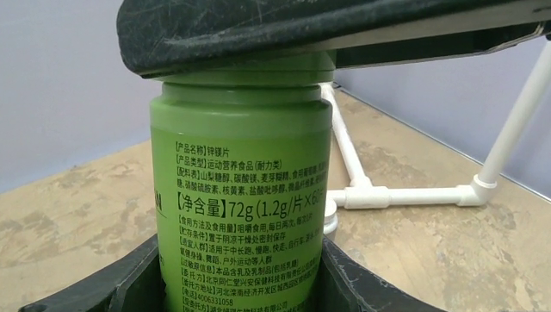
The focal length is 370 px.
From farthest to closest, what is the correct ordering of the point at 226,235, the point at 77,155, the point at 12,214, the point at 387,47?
the point at 77,155 > the point at 12,214 > the point at 387,47 > the point at 226,235

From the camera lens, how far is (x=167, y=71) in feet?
0.255

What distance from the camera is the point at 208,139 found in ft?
0.267

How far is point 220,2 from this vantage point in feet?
0.224

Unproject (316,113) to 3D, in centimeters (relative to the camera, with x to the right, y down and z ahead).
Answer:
(1.0, -1.0, 8.9)

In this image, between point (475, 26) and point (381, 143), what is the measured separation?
0.690 meters

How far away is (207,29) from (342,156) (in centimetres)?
61.3

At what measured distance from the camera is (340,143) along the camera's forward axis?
0.690m

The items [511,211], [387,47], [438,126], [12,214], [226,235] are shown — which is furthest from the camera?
[438,126]

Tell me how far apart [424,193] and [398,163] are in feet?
0.372

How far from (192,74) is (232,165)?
22 millimetres

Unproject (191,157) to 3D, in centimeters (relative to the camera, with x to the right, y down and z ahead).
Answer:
(-1.9, 0.0, 8.4)

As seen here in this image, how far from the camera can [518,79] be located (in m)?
0.656

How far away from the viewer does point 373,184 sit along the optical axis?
635 mm

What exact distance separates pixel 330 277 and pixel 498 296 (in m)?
0.484

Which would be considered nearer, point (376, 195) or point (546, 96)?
point (376, 195)

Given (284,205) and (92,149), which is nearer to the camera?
(284,205)

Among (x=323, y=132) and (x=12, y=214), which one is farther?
(x=12, y=214)

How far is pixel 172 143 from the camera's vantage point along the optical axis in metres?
0.086

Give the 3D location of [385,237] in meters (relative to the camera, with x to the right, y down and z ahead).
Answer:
(0.160, 0.119, 0.543)

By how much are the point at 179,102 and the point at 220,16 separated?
2.4cm

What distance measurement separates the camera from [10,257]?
1.560ft

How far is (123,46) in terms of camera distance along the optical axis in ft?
0.262
